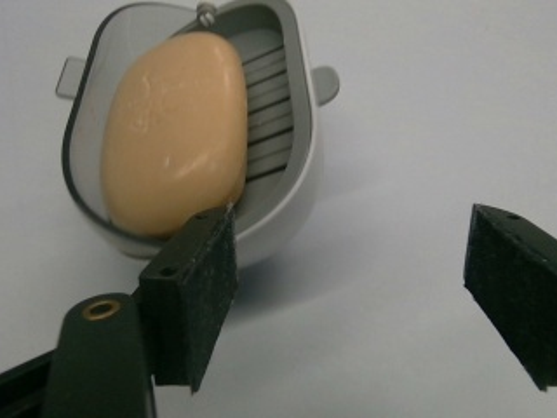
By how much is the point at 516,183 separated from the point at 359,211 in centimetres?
9.0

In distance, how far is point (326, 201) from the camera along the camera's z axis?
7.22 inches

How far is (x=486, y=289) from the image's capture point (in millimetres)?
85

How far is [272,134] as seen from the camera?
0.480 ft

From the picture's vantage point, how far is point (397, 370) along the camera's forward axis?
0.469 ft

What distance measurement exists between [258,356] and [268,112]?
95 millimetres

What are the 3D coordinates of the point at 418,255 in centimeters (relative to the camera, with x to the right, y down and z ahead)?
(6.5, 2.1, 16.8)

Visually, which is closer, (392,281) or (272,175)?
(272,175)

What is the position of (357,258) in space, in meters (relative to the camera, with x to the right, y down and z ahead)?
(0.036, 0.022, 0.168)

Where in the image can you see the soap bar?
(173, 131)

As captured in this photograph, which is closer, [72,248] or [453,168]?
[72,248]

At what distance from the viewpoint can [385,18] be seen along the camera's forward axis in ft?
0.886

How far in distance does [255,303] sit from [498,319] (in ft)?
0.319

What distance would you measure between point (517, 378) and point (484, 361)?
14mm

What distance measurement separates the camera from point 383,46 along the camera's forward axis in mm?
252

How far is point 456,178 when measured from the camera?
0.193 m

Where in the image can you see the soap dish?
(300, 187)

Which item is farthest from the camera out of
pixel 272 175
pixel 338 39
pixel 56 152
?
pixel 338 39

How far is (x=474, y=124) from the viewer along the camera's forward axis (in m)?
0.215
